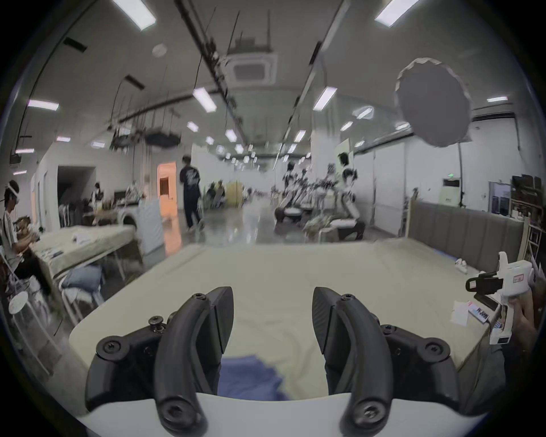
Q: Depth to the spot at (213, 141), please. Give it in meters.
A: 7.58 m
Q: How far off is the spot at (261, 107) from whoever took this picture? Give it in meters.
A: 6.66 m
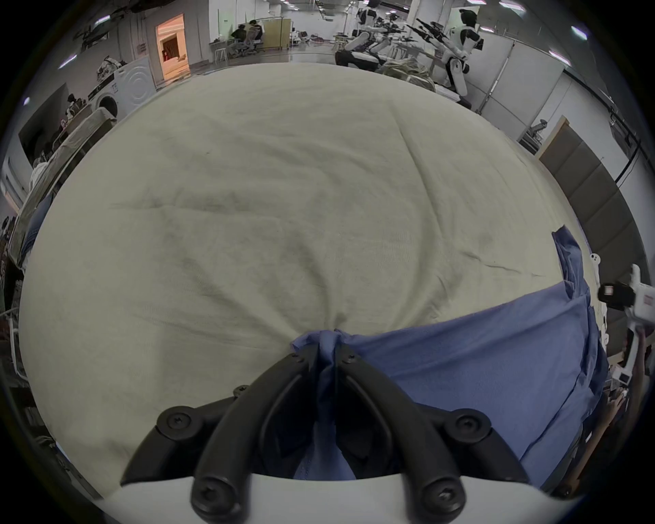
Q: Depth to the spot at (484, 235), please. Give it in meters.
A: 0.15 m
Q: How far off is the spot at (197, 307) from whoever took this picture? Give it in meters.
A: 0.10 m
